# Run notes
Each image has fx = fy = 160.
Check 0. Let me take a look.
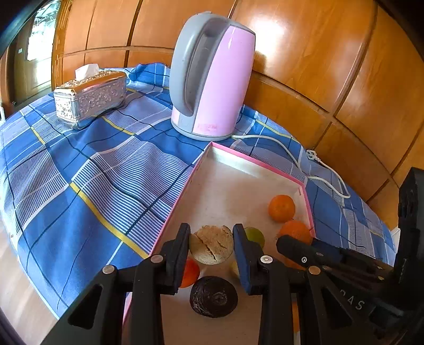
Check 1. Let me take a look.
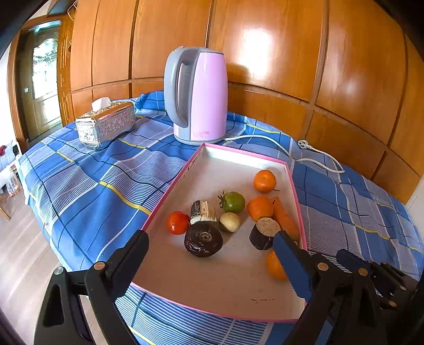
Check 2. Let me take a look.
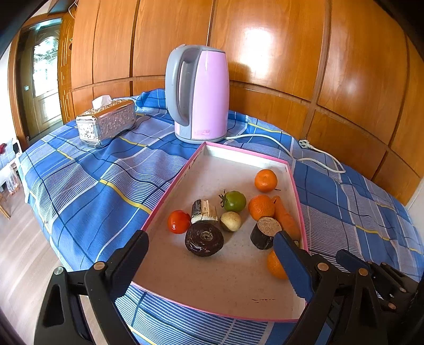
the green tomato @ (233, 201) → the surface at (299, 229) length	3.9 inches
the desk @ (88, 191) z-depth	9.2 inches
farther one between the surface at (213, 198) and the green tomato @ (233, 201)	the surface at (213, 198)
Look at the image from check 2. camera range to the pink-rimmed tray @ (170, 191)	8.6 inches
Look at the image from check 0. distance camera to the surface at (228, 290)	4.8 inches
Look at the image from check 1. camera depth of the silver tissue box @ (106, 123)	13.9 inches
